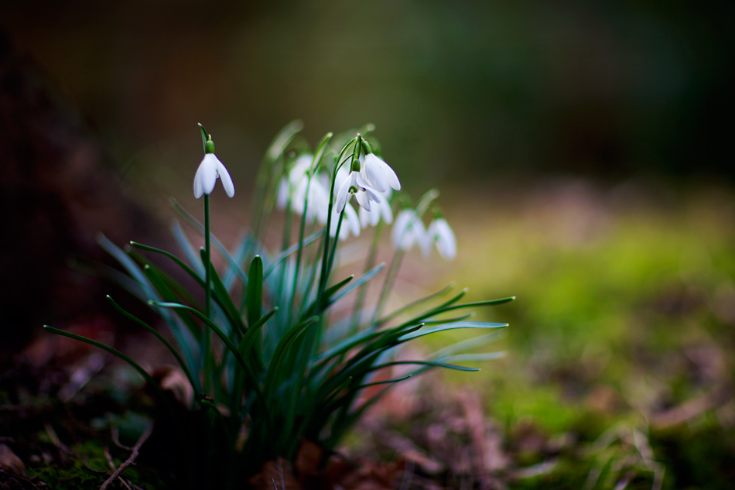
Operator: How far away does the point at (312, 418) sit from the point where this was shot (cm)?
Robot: 23.9
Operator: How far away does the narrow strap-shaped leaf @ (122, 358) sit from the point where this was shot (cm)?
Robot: 19.9
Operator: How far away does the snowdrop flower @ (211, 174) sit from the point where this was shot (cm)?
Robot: 18.9
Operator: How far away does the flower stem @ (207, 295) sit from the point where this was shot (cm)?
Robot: 20.3
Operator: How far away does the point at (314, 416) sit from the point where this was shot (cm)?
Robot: 23.9
